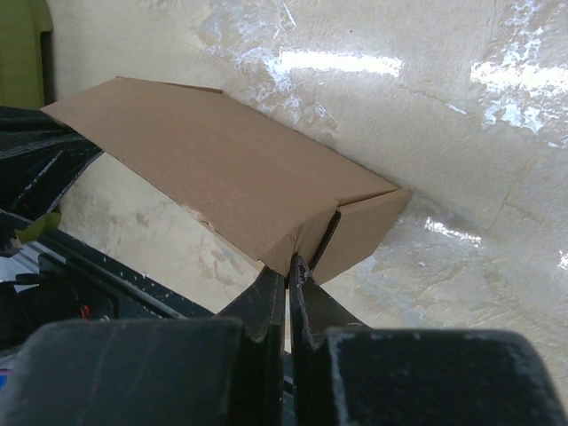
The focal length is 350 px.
Need depth of the spot at (x=153, y=98) from the camera. Answer in m. Digits only.
Answer: 0.209
How much distance separates the camera from the spot at (x=135, y=257) in m? Digits only.
Answer: 0.422
Who is nearer to the camera, the spot at (x=306, y=145) or the spot at (x=117, y=184)?
Answer: spot at (x=306, y=145)
Does the spot at (x=77, y=33) appear deeper in the image than the spot at (x=449, y=154)? Reply YES or NO.
Answer: YES.
Report the depth value at the spot at (x=433, y=157). Answer in m. Digits only.
Answer: 0.219
